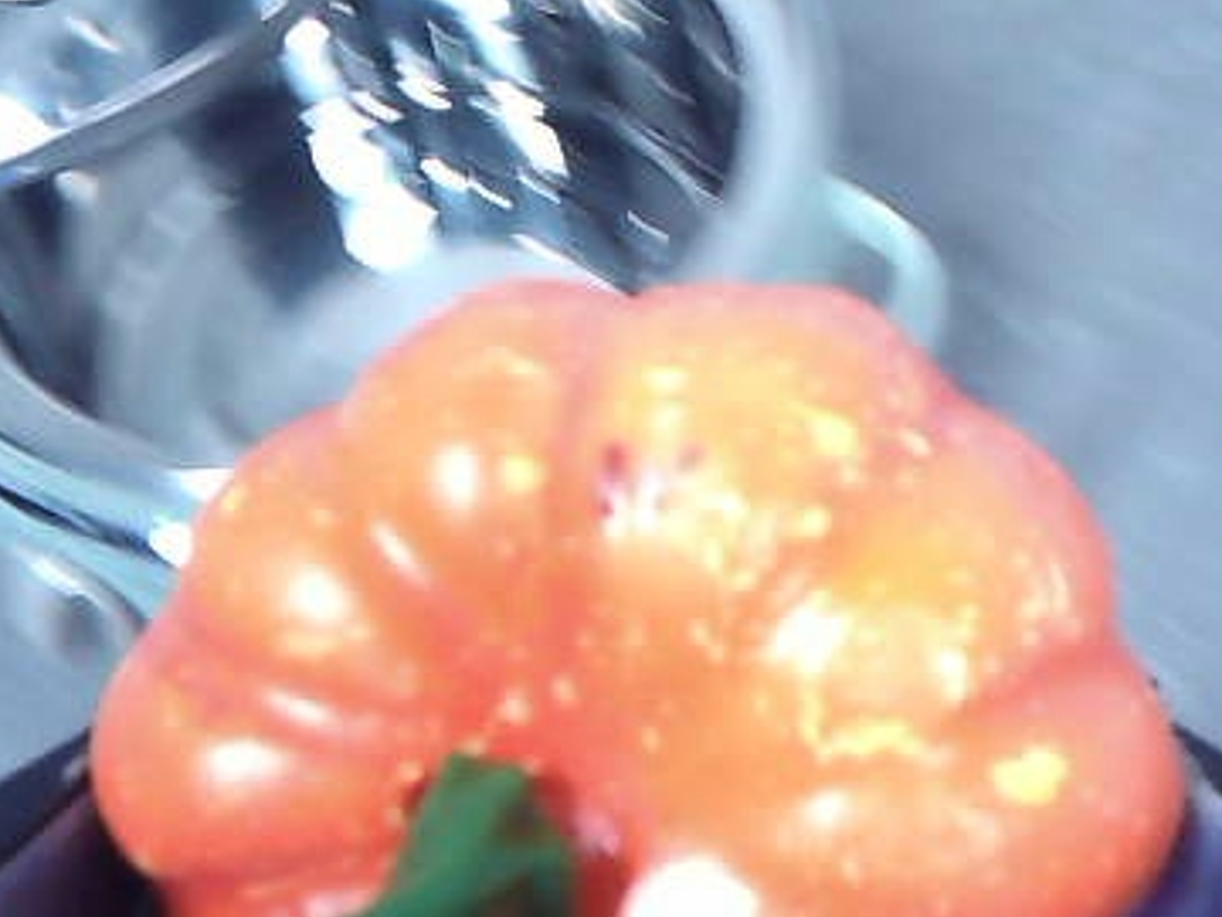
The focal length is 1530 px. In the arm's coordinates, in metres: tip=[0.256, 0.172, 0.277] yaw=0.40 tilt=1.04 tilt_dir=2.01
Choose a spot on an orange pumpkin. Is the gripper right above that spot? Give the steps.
Orange pumpkin: at (687, 663)
Spot straight below the gripper: (640, 745)
Gap right in the image ≈ 0.006 m
Gap up in the image ≈ -0.018 m (measured in the arm's xy plane; from this camera angle, the point appears above the landing spot)
Image right, in the arm's axes = (cos(yaw), sin(yaw)) = (cos(0.40), sin(0.40)) = (0.921, 0.389)
Image up, in the arm's axes = (-sin(yaw), cos(yaw)) = (-0.389, 0.921)
Move = gap right × image right + gap up × image up = 0.006 × (0.921, 0.389) + (-0.018) × (-0.389, 0.921) = (0.013, -0.014) m
New position = tip + move = (0.256, 0.172) + (0.013, -0.014) = (0.269, 0.158) m
Distance to move = √(0.013² + (-0.014)²) = 0.019 m
Lined up (within 0.02 m)? 0.019 < 0.02, so yes
